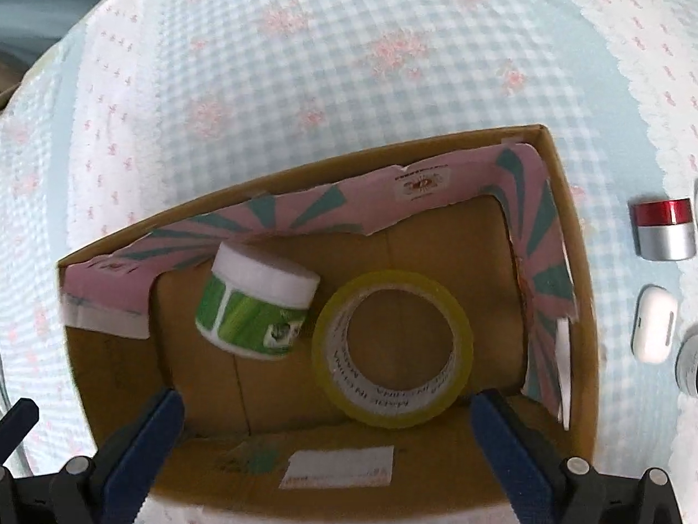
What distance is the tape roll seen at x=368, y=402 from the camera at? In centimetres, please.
20.0

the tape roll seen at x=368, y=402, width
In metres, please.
0.093

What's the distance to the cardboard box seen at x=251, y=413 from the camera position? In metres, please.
0.246

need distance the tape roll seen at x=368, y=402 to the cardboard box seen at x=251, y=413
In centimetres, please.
9.8

